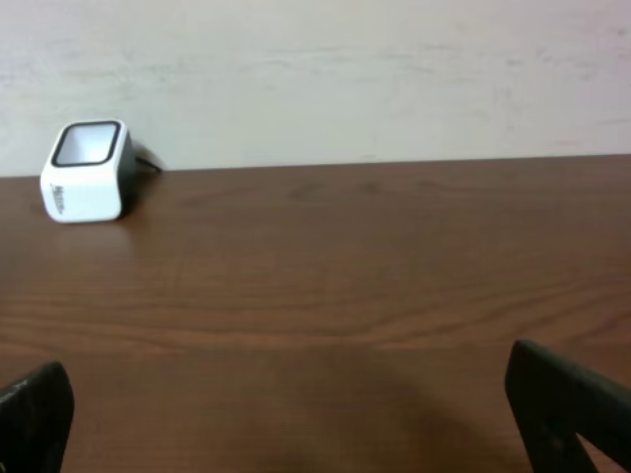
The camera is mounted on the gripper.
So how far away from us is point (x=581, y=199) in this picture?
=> 515 millimeters
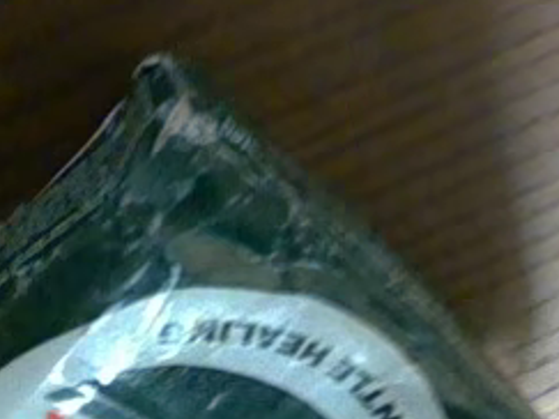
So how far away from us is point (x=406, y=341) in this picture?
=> 75 millimeters
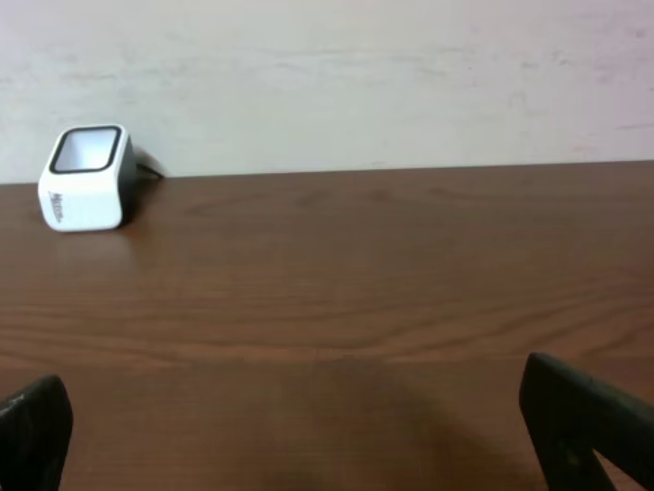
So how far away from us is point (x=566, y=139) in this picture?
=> 609 millimeters
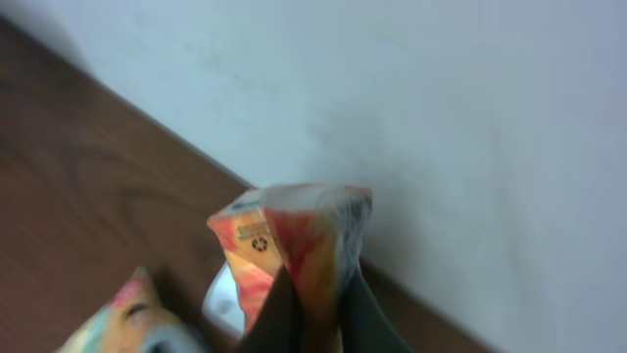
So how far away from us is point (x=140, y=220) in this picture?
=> 352 millimeters
